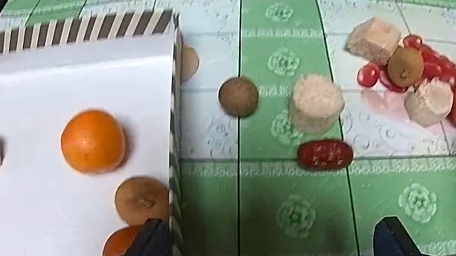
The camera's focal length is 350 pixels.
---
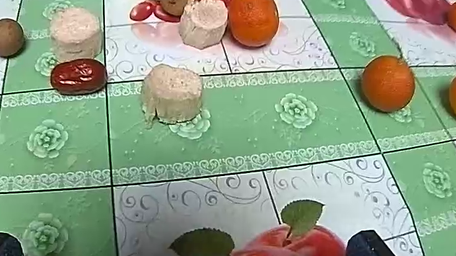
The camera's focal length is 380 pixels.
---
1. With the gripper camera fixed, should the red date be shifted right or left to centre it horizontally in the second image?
Right.
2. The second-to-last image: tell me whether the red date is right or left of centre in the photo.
Right.
